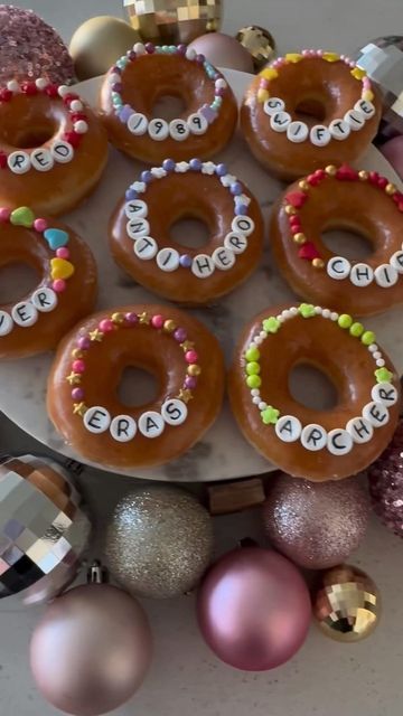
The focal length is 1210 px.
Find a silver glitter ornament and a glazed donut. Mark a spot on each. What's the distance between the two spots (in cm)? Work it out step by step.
Silver glitter ornament: pixel (159, 542), depth ≈ 60.9 cm
Glazed donut: pixel (103, 373), depth ≈ 61.7 cm
Difference across the image ≈ 9.0 cm
Depth difference = 61.7 − 60.9 = 0.8 cm
Distance = √(difference across the image² + depth difference²) = √(9.0² + 0.8²) = 9.0 cm
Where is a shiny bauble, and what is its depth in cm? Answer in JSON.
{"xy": [91, 650], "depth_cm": 58.7}
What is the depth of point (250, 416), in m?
0.614
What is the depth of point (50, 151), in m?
0.648
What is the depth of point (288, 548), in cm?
62.9
